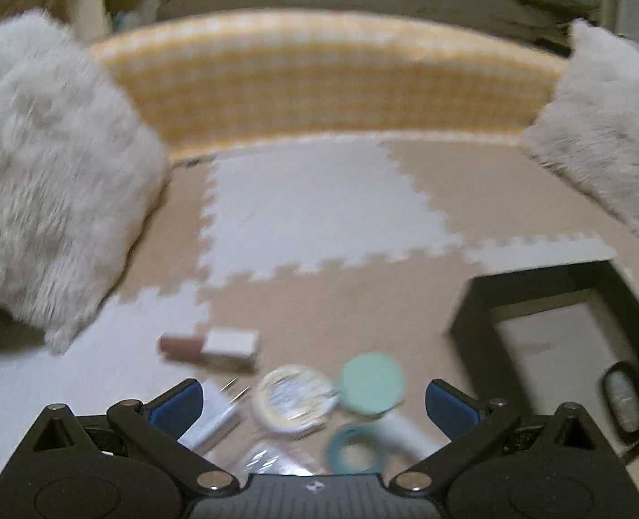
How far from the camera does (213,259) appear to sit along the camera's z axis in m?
0.35

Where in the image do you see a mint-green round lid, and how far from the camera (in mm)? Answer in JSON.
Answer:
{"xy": [373, 383], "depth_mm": 229}

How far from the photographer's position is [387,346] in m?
0.27

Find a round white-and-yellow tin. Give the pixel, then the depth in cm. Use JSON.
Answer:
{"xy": [295, 401], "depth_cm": 21.6}

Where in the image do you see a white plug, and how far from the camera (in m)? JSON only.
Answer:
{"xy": [213, 419], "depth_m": 0.199}

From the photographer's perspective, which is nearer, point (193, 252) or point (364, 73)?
point (193, 252)

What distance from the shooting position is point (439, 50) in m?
0.44

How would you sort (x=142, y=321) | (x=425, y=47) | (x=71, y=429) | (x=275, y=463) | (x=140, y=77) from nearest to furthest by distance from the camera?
1. (x=71, y=429)
2. (x=275, y=463)
3. (x=142, y=321)
4. (x=140, y=77)
5. (x=425, y=47)

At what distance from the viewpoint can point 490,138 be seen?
59.1cm

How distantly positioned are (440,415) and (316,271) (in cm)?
22.8

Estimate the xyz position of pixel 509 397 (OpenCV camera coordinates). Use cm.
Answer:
(12.4, 8.5, 18.0)

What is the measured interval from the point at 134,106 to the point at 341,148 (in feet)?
1.12

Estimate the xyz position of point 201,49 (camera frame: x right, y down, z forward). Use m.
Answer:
(-0.160, -0.299, 0.384)

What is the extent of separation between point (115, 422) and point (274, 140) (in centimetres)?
52.9

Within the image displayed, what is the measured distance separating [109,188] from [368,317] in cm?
29.3

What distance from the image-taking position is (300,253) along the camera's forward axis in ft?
1.15

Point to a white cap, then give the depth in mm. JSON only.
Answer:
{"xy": [209, 344], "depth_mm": 236}

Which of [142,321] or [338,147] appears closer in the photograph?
[142,321]

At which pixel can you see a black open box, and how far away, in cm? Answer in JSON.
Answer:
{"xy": [537, 281], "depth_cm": 25.1}

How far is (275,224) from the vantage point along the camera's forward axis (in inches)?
15.28

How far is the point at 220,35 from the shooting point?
0.38 meters

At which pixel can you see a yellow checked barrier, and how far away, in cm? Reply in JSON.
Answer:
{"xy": [329, 78], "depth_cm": 46.0}

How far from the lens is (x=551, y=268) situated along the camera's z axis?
0.798ft
